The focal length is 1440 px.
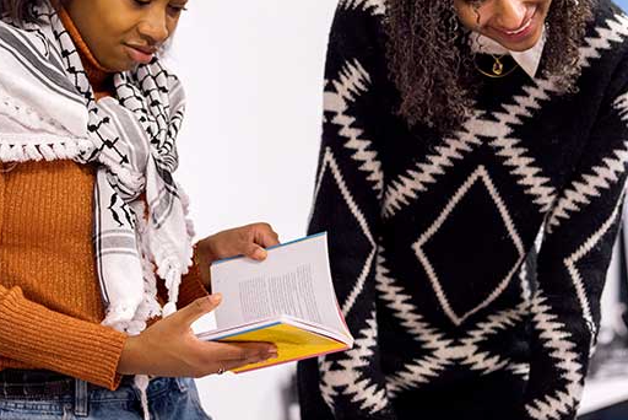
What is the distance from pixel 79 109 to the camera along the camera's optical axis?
5.77 ft

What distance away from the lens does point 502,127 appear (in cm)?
203

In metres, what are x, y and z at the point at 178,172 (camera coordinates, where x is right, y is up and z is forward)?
(-0.30, 0.08, 3.21)

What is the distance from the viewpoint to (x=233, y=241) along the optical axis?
200 centimetres

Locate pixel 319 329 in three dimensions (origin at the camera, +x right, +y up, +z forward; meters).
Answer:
(0.01, -0.13, 1.63)

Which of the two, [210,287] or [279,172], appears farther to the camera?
[279,172]

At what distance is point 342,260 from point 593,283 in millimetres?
358

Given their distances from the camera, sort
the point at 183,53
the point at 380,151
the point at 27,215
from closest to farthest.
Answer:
the point at 27,215 → the point at 380,151 → the point at 183,53

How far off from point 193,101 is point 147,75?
1318 millimetres

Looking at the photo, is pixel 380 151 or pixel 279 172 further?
pixel 279 172

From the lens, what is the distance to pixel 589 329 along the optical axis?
1990mm

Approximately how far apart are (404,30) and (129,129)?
42 centimetres

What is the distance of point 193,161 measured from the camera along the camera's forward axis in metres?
3.28

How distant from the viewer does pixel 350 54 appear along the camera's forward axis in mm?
2055

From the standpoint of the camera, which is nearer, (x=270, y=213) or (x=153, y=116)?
(x=153, y=116)

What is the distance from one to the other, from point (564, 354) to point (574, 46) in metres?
0.43

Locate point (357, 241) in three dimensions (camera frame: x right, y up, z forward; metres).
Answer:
(0.06, -0.04, 2.02)

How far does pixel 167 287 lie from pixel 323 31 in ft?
6.27

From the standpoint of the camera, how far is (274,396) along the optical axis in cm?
351

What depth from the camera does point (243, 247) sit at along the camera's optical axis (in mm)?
1970

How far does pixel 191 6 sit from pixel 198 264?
4.38 feet

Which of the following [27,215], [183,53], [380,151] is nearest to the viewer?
[27,215]

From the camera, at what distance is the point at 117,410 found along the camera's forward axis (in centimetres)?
177
